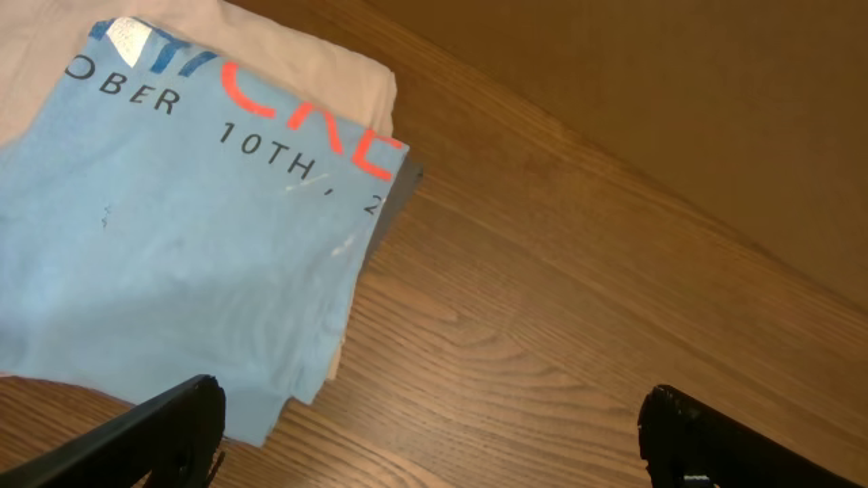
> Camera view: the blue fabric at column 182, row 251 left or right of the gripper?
Left
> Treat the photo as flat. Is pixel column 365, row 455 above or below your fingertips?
Below
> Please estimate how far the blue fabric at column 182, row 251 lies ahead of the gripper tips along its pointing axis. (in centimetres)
About 16.6 centimetres
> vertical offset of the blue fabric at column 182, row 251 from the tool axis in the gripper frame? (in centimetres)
Down by 4.8 centimetres
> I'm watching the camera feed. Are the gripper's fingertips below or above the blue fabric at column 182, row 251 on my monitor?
Below
